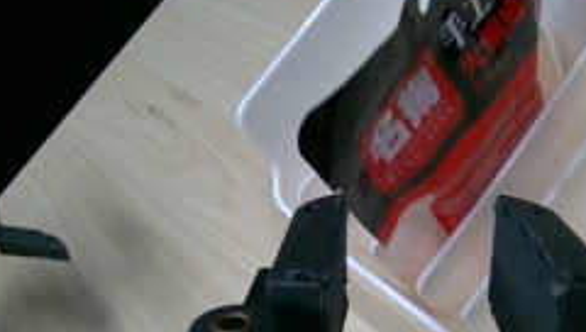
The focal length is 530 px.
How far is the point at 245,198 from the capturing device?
1.198 feet

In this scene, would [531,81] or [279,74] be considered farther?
[279,74]

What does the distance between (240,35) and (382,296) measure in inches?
10.87

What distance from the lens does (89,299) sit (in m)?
0.407

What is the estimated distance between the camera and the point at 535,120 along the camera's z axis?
20.2cm

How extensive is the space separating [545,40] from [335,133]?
13.5 centimetres

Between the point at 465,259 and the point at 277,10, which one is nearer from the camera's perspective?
the point at 465,259

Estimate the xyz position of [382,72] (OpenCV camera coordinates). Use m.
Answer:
(0.026, -0.027, 0.150)

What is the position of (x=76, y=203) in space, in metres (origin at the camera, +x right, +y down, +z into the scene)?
(-0.180, 0.033, 0.478)

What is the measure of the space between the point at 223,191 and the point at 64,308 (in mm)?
156

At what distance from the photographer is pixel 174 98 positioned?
18.61 inches

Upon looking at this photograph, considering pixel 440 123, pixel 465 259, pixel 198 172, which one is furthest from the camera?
pixel 198 172

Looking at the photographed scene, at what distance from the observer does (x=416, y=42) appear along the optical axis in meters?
0.158

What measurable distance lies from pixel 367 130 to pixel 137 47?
0.442 meters

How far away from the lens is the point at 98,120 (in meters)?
0.525

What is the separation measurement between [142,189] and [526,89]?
32.1cm

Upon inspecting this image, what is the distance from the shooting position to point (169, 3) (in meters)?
0.561

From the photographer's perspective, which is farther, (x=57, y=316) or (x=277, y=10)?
(x=277, y=10)

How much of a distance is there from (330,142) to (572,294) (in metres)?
0.089

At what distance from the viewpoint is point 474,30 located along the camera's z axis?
0.548 feet

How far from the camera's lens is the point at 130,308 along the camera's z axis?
377 millimetres

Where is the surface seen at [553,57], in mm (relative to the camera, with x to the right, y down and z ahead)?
(117, -49, 229)

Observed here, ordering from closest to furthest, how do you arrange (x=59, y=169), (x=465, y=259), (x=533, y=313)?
(x=533, y=313) → (x=465, y=259) → (x=59, y=169)
